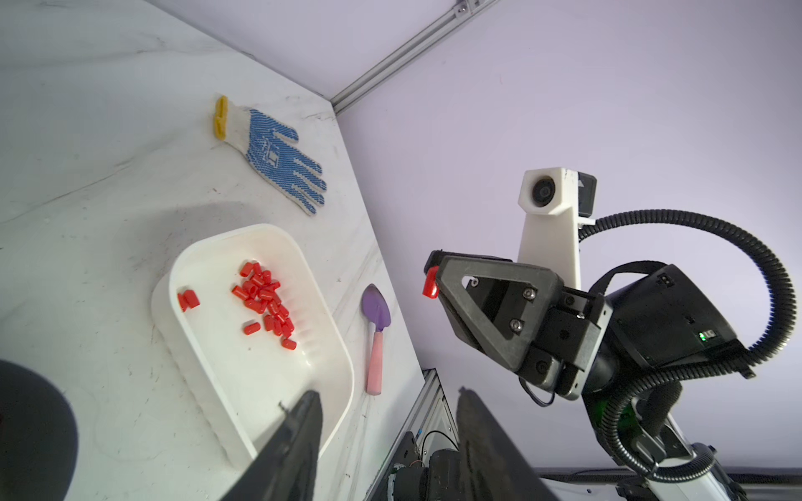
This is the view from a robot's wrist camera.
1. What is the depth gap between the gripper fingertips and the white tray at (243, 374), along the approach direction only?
The remaining forward travel before the fingers are even with the white tray at (243, 374) is 16.6 cm.
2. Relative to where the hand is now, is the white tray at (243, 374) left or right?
To center on the white tray at (243, 374), the arm must translate left.
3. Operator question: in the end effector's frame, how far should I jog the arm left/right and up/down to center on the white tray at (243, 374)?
Aligning the claw with the white tray at (243, 374) in the tool frame takes 17.4 cm to the left and 18.1 cm down.
